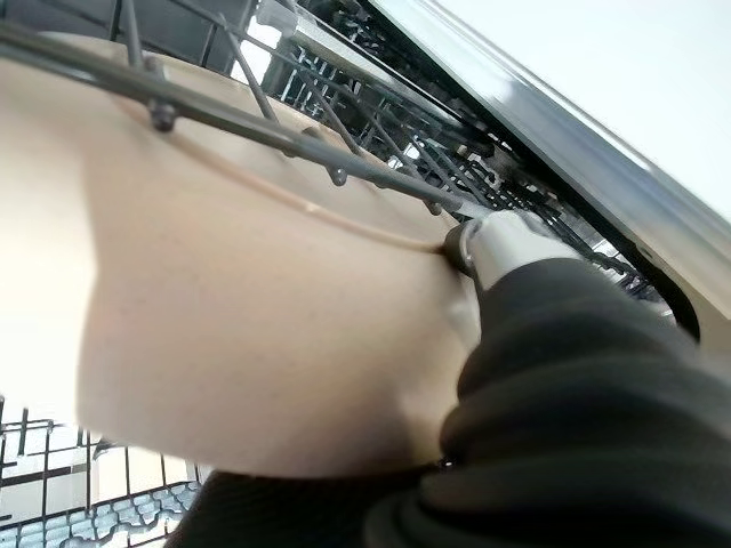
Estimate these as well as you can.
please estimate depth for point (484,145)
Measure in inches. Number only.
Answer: 9.2
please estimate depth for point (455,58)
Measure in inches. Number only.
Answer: 9.1
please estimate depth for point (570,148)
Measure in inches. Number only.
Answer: 7.0
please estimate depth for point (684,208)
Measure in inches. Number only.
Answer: 5.5
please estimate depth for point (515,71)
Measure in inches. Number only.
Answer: 7.6
